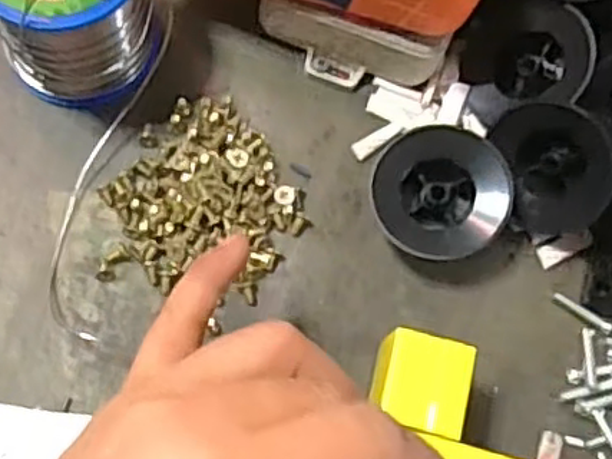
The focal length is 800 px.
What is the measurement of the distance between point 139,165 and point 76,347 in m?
0.077

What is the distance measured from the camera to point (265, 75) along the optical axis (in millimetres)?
338

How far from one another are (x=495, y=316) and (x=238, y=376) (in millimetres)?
135

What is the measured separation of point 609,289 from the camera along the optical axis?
32.7cm

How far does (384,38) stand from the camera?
318 millimetres

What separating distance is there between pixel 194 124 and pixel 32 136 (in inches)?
2.62

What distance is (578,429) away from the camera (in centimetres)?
30.7

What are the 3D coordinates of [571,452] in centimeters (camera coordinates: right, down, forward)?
(9.0, 7.9, 30.6)

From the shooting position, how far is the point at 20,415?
27.3cm

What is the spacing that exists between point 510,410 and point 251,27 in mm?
182

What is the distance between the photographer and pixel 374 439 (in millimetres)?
192

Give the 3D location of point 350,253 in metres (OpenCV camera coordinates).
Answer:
(0.015, 0.009, 0.320)

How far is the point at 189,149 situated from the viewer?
0.317 m

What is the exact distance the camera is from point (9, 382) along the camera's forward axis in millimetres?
281

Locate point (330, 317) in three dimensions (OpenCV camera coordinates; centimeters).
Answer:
(0.7, 3.3, 31.0)

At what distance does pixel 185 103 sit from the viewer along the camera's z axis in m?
0.324
